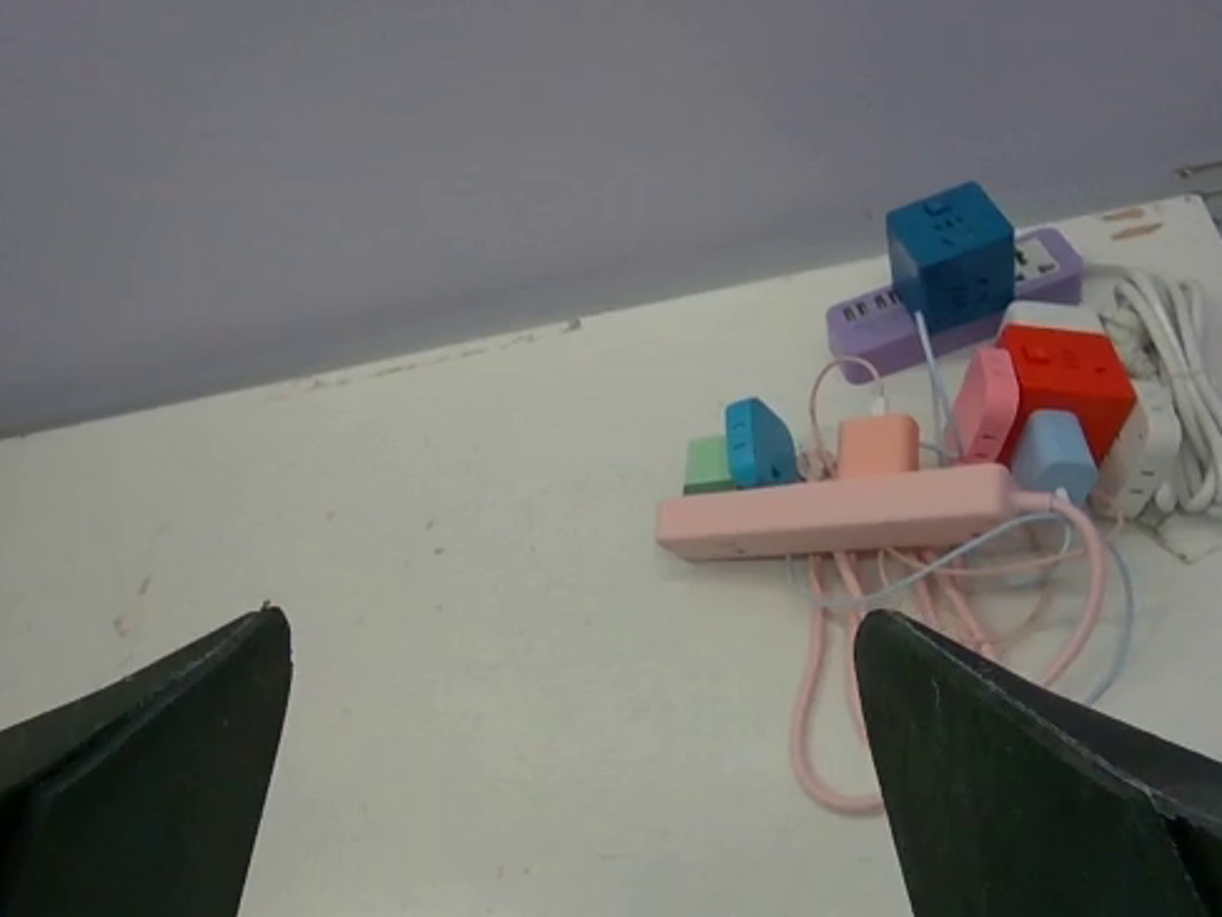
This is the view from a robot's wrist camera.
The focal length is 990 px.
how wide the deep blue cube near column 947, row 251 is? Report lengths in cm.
7.3 cm

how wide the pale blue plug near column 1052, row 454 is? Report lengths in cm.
3.7 cm

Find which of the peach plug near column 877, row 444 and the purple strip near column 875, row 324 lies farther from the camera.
the purple strip

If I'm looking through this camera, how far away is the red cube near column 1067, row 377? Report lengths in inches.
19.8 in

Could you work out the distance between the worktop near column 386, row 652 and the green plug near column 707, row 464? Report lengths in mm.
244 mm

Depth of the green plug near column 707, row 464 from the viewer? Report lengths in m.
0.595 m

